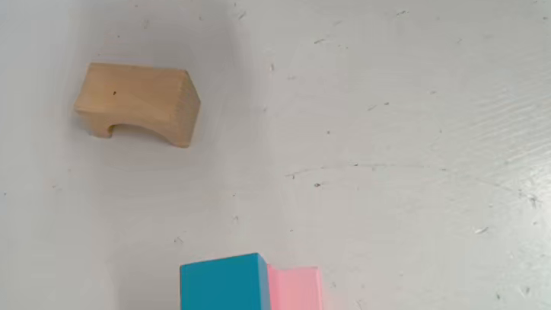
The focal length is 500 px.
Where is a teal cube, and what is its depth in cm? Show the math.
Pixel: (225, 286)
Edge pixels: (180, 307), (269, 300)
Size in pixels = √((269 - 180)² + (307 - 300)²) = 89 px
Actual size ≈ 3.2 cm
Depth = focal length × actual size / size in pixels = 500 × 3.2 / 89 = 18.0 cm
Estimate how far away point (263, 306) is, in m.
0.18
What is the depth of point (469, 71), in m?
0.27
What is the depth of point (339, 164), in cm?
26.8
